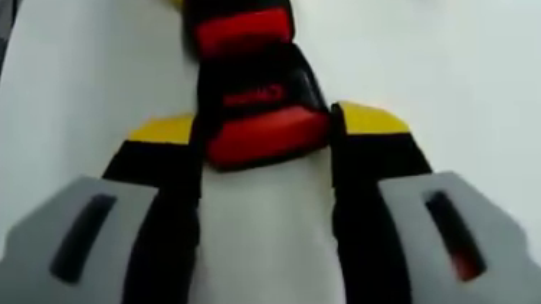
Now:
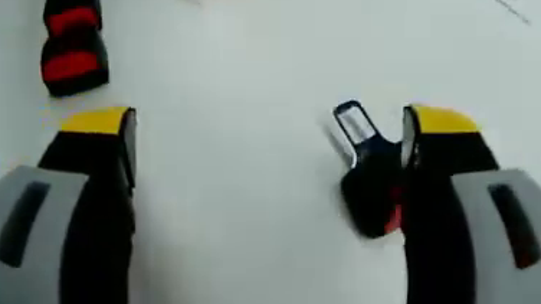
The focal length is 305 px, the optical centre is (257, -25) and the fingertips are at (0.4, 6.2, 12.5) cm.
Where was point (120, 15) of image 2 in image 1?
[310, 3]
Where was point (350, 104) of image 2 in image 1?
out of view
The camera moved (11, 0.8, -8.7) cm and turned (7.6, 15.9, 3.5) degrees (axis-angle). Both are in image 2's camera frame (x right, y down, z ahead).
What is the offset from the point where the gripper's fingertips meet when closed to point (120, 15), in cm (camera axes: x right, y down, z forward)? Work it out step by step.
In image 1: (310, 3)
Lens distortion: too large to triangulate
Depth by eye ≈ 24.8 cm
Right of the camera ≈ -12.1 cm
Down from the camera ≈ 3.5 cm
Offset = (right, down, depth) - fingertips = (-12.1, 3.5, 24.8) - (0.4, 6.2, 12.5) = (-12.5, -2.7, 12.3) cm
Between the fingers? no
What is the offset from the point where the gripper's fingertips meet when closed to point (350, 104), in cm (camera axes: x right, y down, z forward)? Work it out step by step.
In image 1: out of view, so can't triangulate
Depth by eye ≈ 17.2 cm
Right of the camera ≈ 5.8 cm
Down from the camera ≈ 8.0 cm
Offset = (right, down, depth) - fingertips = (5.8, 8.0, 17.2) - (0.4, 6.2, 12.5) = (5.4, 1.8, 4.7) cm
Between the fingers? no
